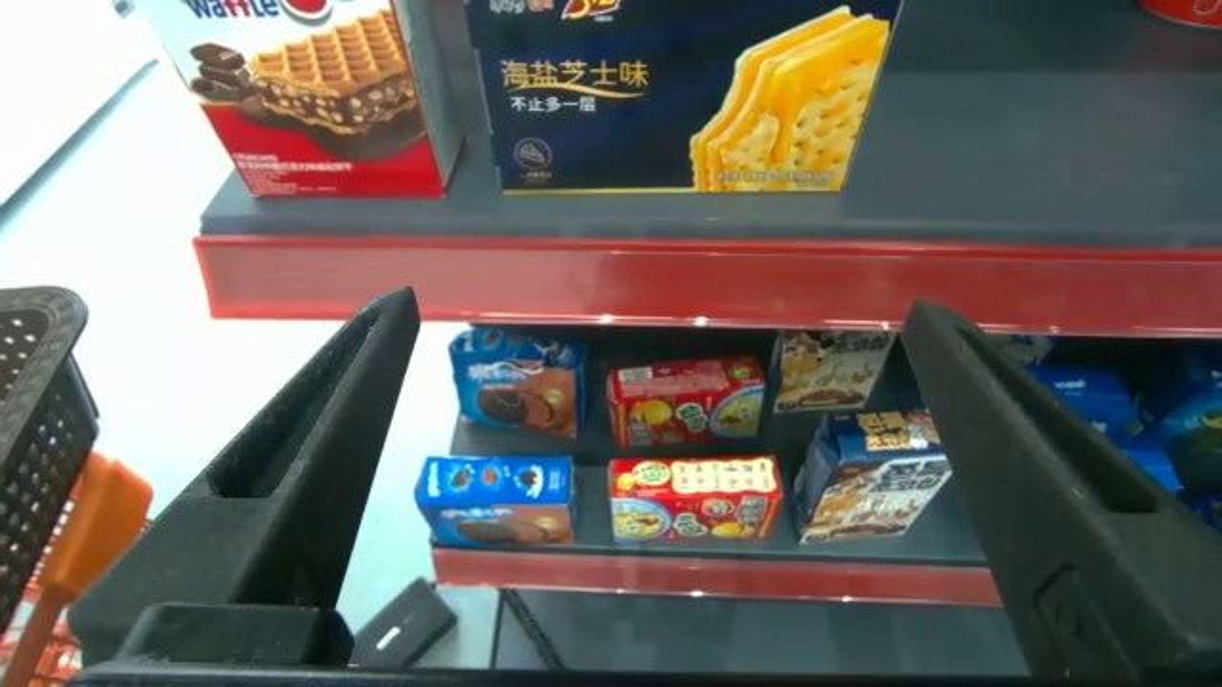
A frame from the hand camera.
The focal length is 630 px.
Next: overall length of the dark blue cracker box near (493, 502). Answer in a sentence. Taking its longest dimension, the dark blue cracker box near (493, 502) measures about 0.13 m.
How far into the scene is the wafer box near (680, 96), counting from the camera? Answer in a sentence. The estimated depth of the wafer box near (680, 96) from the camera is 0.24 m.
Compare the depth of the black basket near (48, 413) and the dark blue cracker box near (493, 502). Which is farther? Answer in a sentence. Of the black basket near (48, 413) and the dark blue cracker box near (493, 502), the one with the larger depth is the dark blue cracker box.
